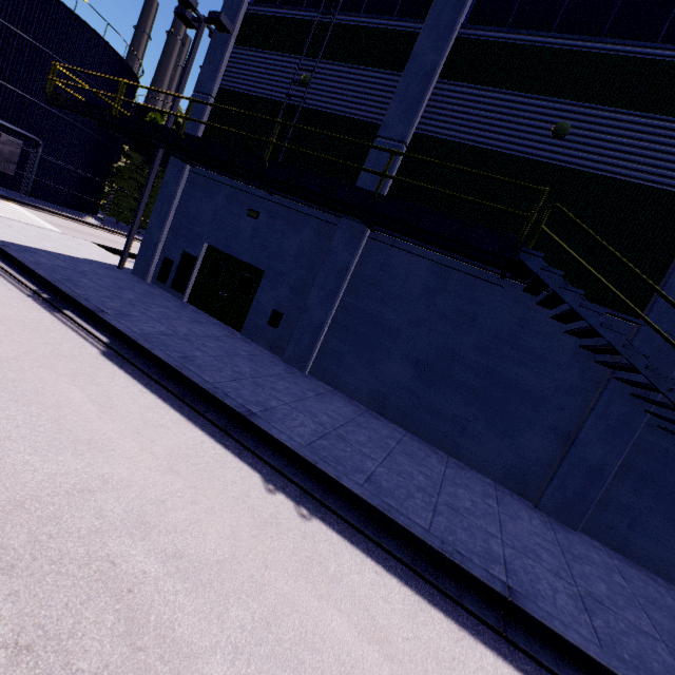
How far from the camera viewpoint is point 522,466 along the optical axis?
853 cm

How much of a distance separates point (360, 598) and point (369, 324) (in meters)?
7.12

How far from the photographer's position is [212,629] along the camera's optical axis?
3027 mm

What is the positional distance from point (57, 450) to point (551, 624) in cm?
677

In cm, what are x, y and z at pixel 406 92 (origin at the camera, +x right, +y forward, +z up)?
(199, 971, 706)

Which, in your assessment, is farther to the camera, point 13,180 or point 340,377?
point 13,180

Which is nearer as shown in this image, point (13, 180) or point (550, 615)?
point (550, 615)

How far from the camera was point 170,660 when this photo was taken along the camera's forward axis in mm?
2688

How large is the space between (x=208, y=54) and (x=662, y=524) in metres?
19.7

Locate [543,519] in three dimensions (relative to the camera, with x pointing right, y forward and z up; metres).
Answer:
(4.77, 7.81, -4.21)

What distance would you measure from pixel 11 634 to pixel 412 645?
3.64 meters

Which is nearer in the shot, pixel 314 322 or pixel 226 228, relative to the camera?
pixel 314 322

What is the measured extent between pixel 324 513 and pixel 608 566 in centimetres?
631

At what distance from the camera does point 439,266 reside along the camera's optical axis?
9.44m

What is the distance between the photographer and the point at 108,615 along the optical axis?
2797 mm

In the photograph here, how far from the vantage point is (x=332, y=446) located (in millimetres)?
6789

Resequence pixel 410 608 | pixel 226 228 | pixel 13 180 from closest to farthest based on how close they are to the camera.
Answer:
pixel 410 608 → pixel 226 228 → pixel 13 180

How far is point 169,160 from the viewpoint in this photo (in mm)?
13234

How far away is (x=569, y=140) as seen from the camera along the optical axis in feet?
27.3

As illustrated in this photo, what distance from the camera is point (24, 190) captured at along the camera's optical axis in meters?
23.4

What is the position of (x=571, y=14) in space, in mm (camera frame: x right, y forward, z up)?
(5884, 8500, 8141)

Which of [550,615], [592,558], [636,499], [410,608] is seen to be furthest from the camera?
[636,499]

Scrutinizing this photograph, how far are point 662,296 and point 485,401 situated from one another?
434 centimetres
